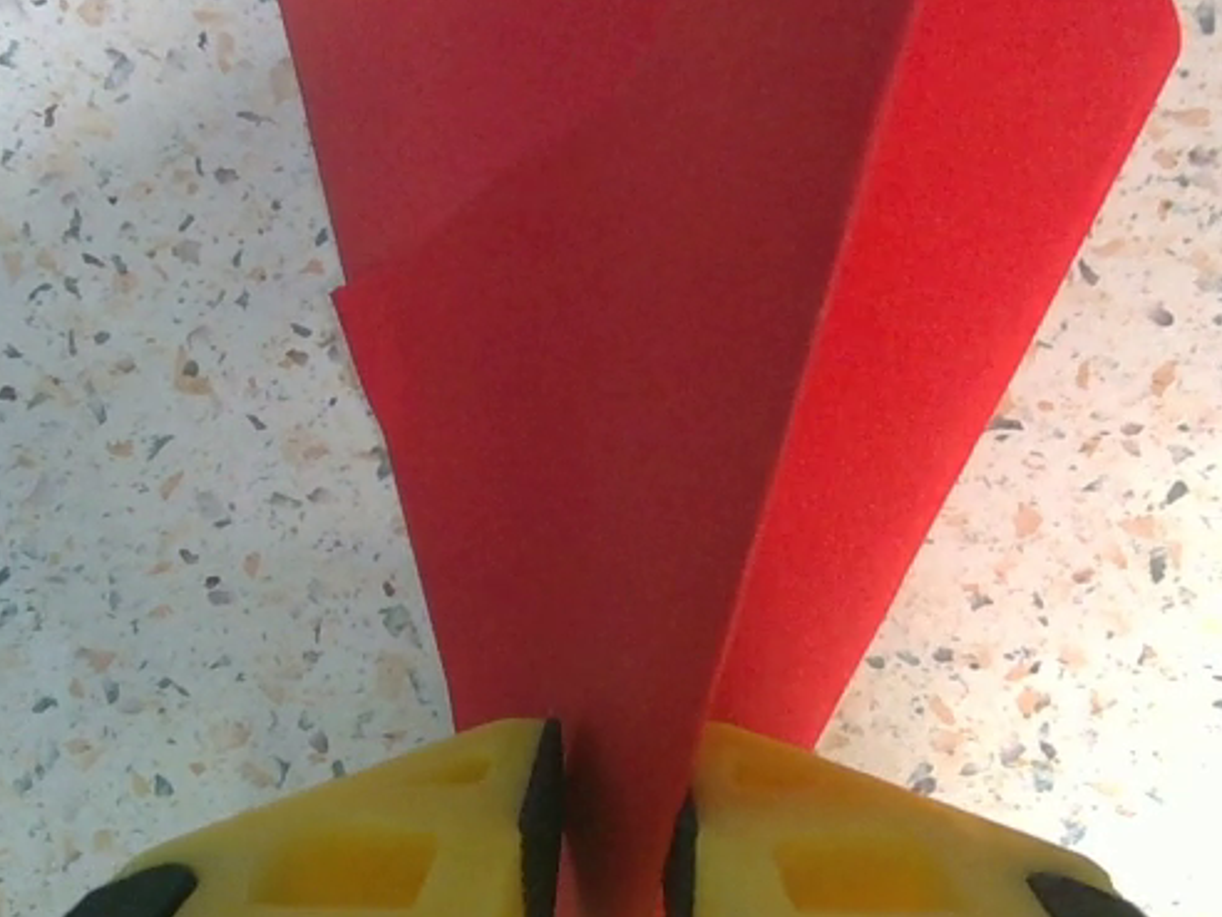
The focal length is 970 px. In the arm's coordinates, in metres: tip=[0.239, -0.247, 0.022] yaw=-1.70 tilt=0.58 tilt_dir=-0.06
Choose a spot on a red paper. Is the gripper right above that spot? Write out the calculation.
Red paper: at (582, 180)
Where the gripper would land: (609, 769)
Offset right in the image: about -0.004 m
Offset up in the image: about 0.060 m
Image right, in the arm's axes = (cos(yaw), sin(yaw)) = (cos(-1.70), sin(-1.70)) = (-0.129, -0.992)
Image up, in the arm's axes = (-sin(yaw), cos(yaw)) = (0.992, -0.129)
Move = offset right * image right + offset up * image up = -0.004 * (-0.129, -0.992) + 0.060 * (0.992, -0.129) = (0.060, -0.004) m
Goal = tip + move = (0.239, -0.247) + (0.060, -0.004) = (0.299, -0.251) m
Length of the move = sqrt(0.060^2 + (-0.004)^2) = 0.060 m
Lined up (within 0.02 m)? 0.060 >= 0.02, so no
